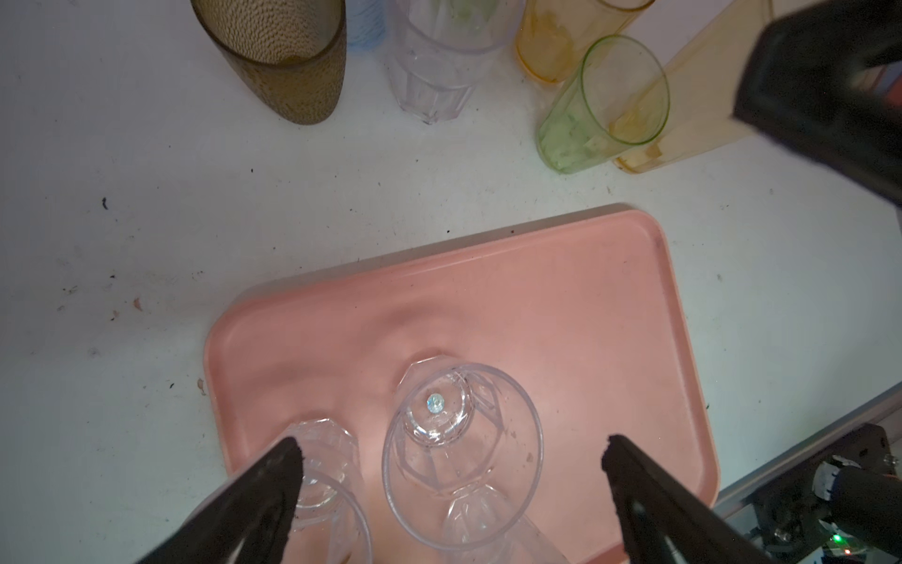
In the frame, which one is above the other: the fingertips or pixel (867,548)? the fingertips
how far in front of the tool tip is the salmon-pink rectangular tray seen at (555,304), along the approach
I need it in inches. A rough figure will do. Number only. 7
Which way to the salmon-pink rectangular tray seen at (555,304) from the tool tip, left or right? right
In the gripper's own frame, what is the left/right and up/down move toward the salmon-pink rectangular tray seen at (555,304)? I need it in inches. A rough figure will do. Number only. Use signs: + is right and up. (4, -2)
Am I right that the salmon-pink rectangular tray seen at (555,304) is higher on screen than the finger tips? yes
